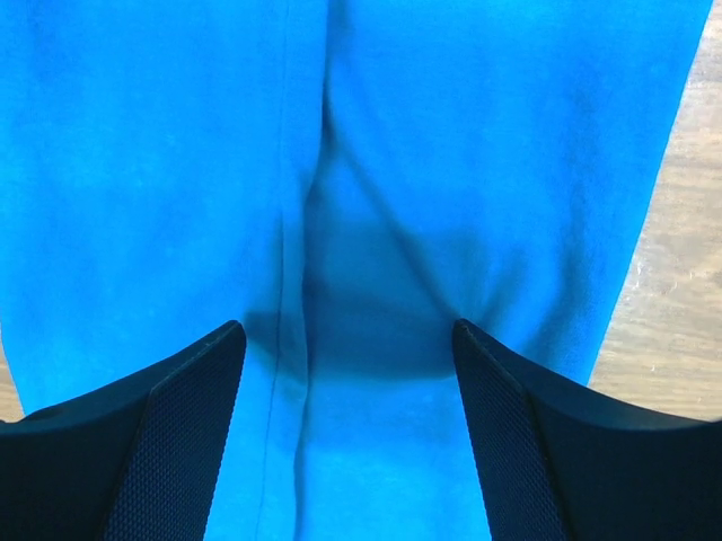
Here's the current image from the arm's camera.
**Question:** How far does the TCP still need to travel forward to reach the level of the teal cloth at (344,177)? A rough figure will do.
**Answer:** 3 cm

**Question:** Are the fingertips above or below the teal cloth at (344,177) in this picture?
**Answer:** below

